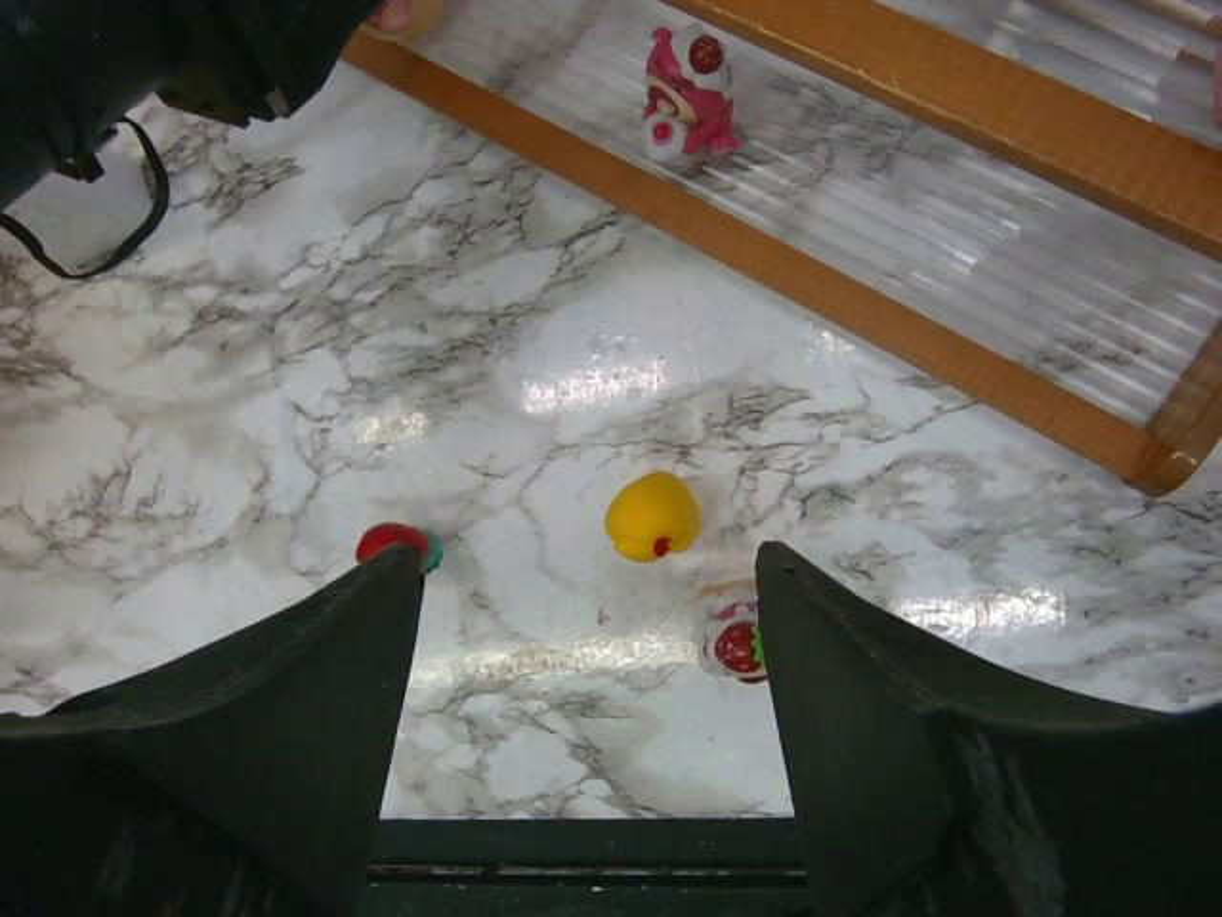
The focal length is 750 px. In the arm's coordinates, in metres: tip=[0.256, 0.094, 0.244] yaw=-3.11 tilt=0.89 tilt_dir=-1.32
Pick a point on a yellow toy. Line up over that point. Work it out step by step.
Yellow toy: at (655, 514)
Spot straight below the gripper: (729, 496)
Error right in the picture ≈ -0.026 m
Error up in the picture ≈ -0.004 m
Picture right, in the arm's axes = (cos(yaw), sin(yaw)) = (cos(-3.11), sin(-3.11)) = (-1.000, -0.032)
Picture up, in the arm's axes = (-sin(yaw), cos(yaw)) = (0.032, -1.000)
Move = error right × picture right + error up × picture up = -0.026 × (-1.000, -0.032) + (-0.004) × (0.032, -1.000) = (0.026, 0.005) m
Goal = tip + move = (0.256, 0.094) + (0.026, 0.005) = (0.282, 0.099) m
Length of the move = √(0.026² + 0.005²) = 0.026 m
Lined up already (within 0.02 m)? 0.026 ≥ 0.02, so no
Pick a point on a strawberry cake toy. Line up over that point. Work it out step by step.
Strawberry cake toy: at (690, 113)
Spot straight below the gripper: (729, 496)
Error right in the picture ≈ -0.005 m
Error up in the picture ≈ 0.163 m
Picture right, in the arm's axes = (cos(yaw), sin(yaw)) = (cos(-3.11), sin(-3.11)) = (-1.000, -0.032)
Picture up, in the arm's axes = (-sin(yaw), cos(yaw)) = (0.032, -1.000)
Move = error right × picture right + error up × picture up = -0.005 × (-1.000, -0.032) + 0.163 × (0.032, -1.000) = (0.010, -0.163) m
Goal = tip + move = (0.256, 0.094) + (0.010, -0.163) = (0.266, -0.069) m
Length of the move = √(0.010² + (-0.163)²) = 0.163 m
Lined up already (within 0.02 m)? 0.163 ≥ 0.02, so no
